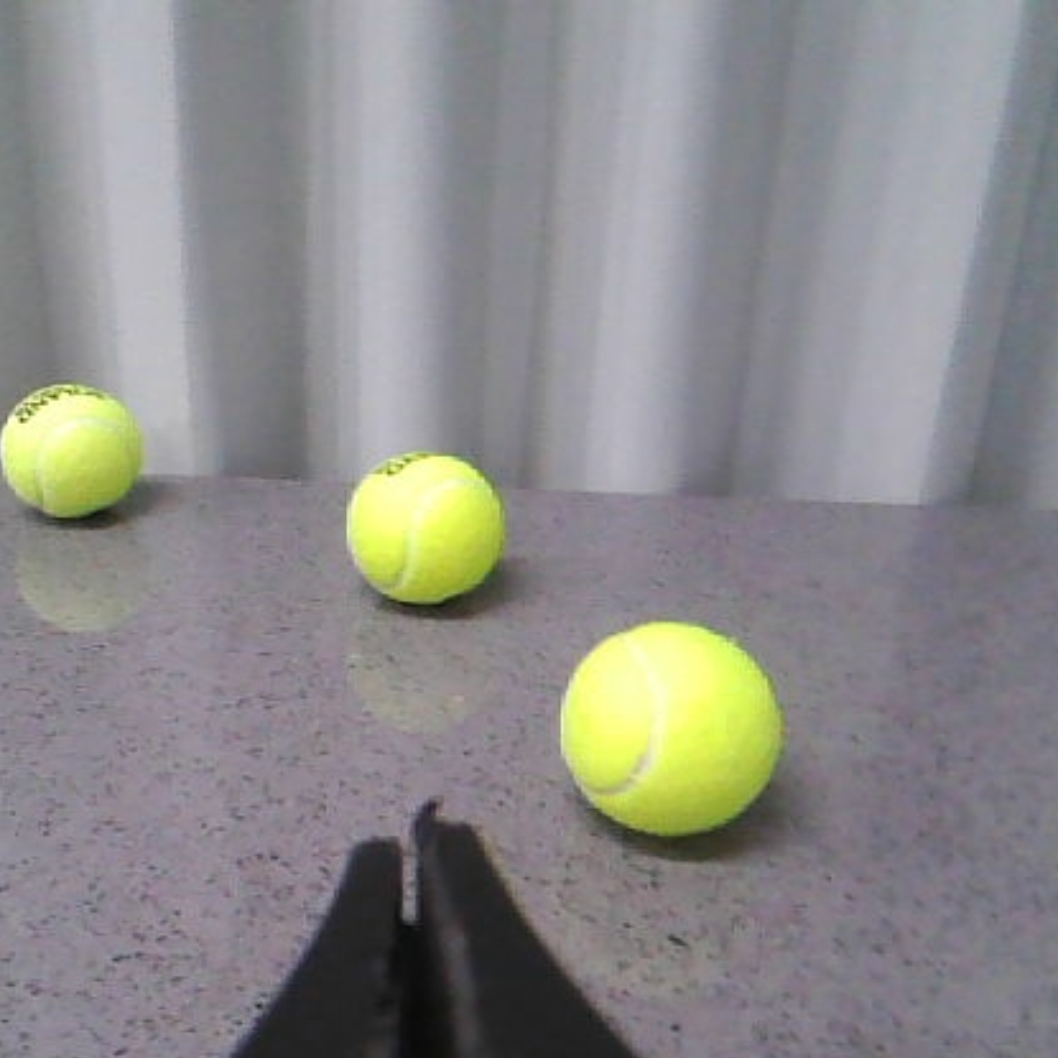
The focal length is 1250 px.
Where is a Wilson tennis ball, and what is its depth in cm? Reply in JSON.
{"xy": [72, 444], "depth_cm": 60.5}
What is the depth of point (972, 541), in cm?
63.0
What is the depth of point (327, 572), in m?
0.588
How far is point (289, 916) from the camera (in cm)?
36.2
